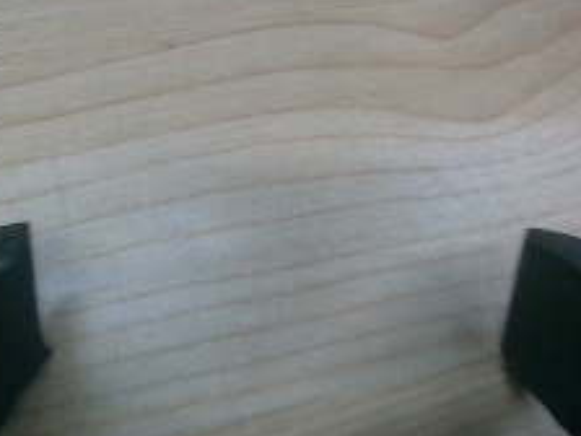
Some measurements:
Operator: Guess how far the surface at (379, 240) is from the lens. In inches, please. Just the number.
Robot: 4.4
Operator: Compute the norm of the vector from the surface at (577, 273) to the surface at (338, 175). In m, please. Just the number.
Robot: 0.051
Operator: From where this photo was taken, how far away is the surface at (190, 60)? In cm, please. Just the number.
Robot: 12.9
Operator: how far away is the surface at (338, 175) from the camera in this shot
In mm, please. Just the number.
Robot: 119
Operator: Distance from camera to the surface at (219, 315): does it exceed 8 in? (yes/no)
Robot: no
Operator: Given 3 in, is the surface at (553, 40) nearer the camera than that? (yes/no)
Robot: no
